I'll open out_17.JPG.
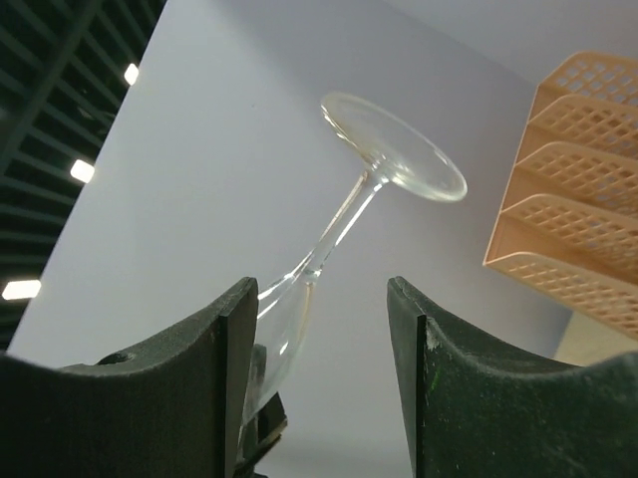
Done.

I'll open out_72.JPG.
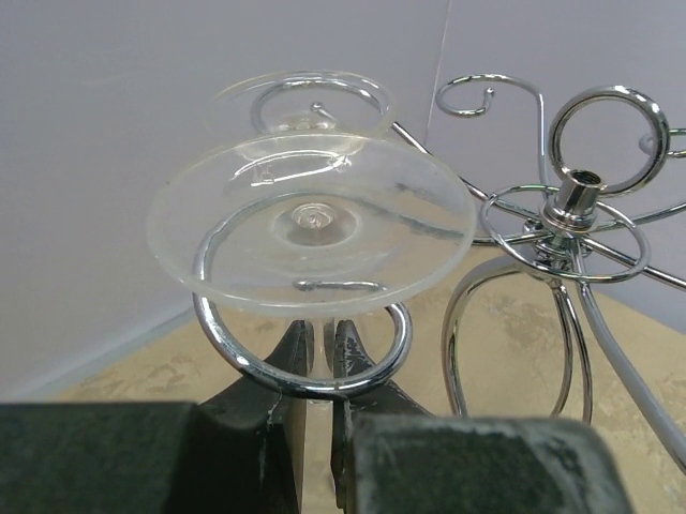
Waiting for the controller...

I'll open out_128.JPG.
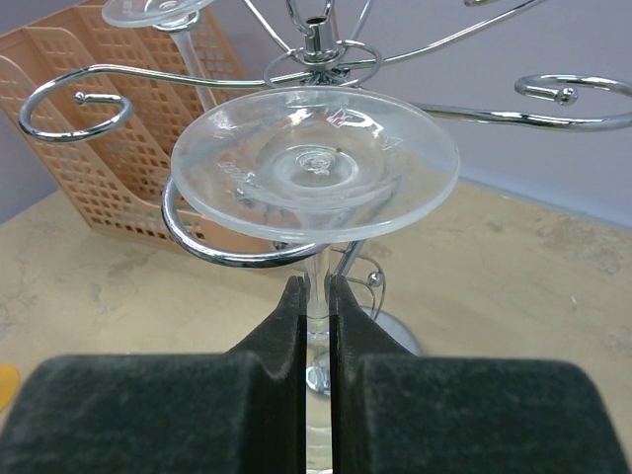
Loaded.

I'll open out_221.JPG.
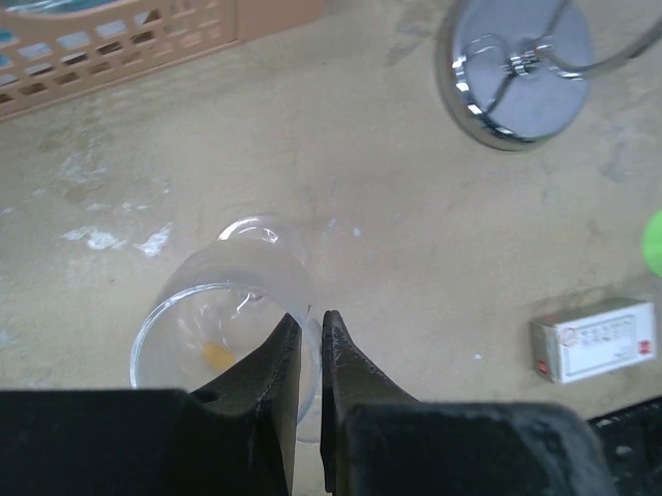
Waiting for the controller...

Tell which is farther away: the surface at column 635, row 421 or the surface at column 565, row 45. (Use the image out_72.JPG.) Comparing the surface at column 565, row 45 and the surface at column 635, row 421, the more distant object is the surface at column 565, row 45.
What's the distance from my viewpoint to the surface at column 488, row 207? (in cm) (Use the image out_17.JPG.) Relative to the camera, the surface at column 488, row 207 sits at a depth of 73.8 centimetres.
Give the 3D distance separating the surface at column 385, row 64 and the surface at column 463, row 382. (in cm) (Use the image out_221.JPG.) Measured point to point, the surface at column 385, row 64 and the surface at column 463, row 382 are 29.0 centimetres apart.
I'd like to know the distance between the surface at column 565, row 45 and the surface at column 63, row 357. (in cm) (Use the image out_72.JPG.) The surface at column 565, row 45 and the surface at column 63, row 357 are 73.1 centimetres apart.
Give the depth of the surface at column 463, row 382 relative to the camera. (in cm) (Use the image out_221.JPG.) The camera sees the surface at column 463, row 382 at a depth of 37.0 centimetres.
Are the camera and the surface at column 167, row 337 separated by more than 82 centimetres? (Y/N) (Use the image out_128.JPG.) N
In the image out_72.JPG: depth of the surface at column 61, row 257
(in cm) From the lens, the surface at column 61, row 257 is about 40.5 centimetres away.
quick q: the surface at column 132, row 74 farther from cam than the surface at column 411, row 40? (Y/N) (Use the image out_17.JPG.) Y
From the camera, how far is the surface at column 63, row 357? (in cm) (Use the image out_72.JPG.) From the lens, the surface at column 63, row 357 is about 45.4 centimetres away.
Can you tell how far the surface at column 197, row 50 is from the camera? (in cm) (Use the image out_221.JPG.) The estimated depth of the surface at column 197, row 50 from the camera is 28.8 centimetres.
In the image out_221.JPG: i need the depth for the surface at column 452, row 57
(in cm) The surface at column 452, row 57 has a depth from the camera of 32.8 centimetres.
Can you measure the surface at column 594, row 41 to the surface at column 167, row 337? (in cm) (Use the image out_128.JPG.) The vector from the surface at column 594, row 41 to the surface at column 167, row 337 has a length of 59.5 centimetres.
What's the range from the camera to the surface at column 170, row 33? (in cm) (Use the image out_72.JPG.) The estimated depth of the surface at column 170, row 33 from the camera is 38.3 centimetres.
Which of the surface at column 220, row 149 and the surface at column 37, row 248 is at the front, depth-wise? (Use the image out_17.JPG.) Between the surface at column 37, row 248 and the surface at column 220, row 149, the nearer to the camera turns out to be the surface at column 220, row 149.
